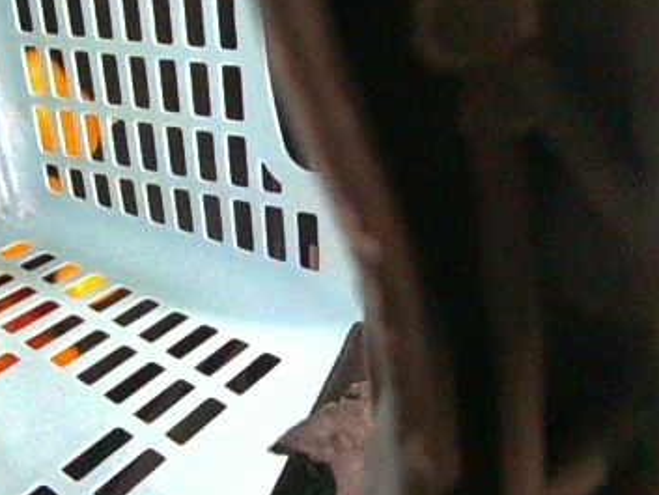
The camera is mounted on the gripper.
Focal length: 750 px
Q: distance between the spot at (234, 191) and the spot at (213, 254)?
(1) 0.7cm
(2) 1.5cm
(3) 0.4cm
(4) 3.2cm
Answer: 4
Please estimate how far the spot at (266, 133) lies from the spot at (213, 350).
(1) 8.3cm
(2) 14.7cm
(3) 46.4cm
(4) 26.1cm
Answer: 1
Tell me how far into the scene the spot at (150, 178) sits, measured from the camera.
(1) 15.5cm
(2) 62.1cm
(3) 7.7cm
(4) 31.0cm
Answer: 4
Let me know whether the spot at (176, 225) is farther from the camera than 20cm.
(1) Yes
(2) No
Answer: 1
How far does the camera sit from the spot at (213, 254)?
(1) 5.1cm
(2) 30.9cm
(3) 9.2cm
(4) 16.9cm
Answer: 2
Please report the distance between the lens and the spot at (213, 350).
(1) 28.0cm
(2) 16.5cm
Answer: 1
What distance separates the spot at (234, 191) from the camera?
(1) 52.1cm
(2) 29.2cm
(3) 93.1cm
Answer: 2
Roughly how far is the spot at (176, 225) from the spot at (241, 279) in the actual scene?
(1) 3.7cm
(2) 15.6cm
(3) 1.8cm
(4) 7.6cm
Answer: 1
